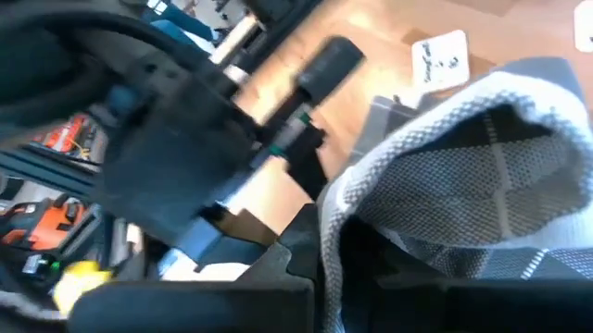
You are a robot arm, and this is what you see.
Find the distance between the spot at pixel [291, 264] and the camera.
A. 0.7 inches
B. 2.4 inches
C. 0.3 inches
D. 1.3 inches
B. 2.4 inches
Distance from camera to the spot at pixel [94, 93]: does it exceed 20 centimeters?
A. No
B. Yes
A. No
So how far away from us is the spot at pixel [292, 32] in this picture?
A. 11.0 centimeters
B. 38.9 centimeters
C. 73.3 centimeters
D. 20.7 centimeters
B. 38.9 centimeters
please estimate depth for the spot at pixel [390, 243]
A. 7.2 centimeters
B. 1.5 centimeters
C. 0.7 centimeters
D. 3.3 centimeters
A. 7.2 centimeters
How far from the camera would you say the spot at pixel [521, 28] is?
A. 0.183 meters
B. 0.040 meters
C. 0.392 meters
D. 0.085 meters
A. 0.183 meters
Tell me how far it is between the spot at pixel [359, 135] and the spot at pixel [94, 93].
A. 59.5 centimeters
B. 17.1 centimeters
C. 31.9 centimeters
B. 17.1 centimeters
